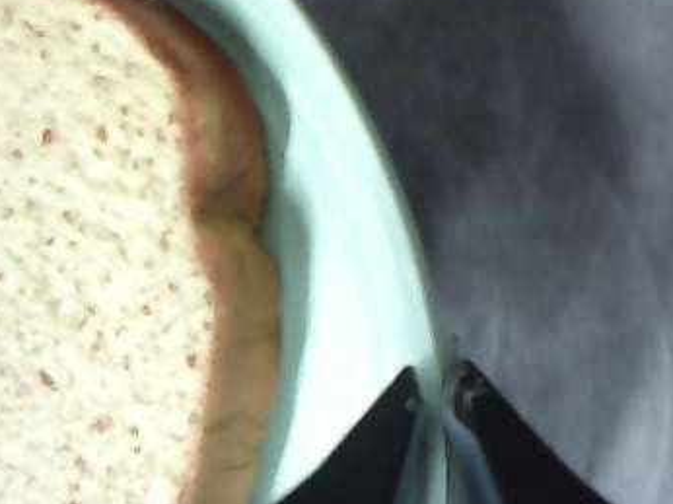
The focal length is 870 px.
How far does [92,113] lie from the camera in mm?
161

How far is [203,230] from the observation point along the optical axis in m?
0.156

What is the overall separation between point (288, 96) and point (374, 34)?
2.4 cm

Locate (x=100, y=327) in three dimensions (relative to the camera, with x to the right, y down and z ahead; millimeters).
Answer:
(-43, 14, 168)

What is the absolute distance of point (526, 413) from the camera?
16.6cm

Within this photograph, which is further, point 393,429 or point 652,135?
point 652,135

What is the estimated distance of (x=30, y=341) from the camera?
0.177m

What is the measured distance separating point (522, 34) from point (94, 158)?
8.0 centimetres

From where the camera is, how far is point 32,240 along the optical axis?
0.173 meters

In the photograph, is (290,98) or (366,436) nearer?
(366,436)

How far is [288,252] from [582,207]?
0.183ft

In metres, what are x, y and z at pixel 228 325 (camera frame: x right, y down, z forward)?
(-0.019, 0.013, 0.158)

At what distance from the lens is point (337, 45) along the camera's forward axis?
6.86 inches

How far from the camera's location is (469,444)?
0.104 meters

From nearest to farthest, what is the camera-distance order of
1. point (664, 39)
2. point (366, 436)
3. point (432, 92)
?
point (366, 436) < point (664, 39) < point (432, 92)

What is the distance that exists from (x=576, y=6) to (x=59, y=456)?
0.129m

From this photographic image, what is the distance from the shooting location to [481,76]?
16.1cm

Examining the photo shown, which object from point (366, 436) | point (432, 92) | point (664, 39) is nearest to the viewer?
point (366, 436)

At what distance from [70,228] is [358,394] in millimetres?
61

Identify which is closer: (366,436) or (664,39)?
(366,436)

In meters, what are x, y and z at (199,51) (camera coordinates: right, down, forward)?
(-0.024, -0.036, 0.158)

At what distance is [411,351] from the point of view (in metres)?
0.126
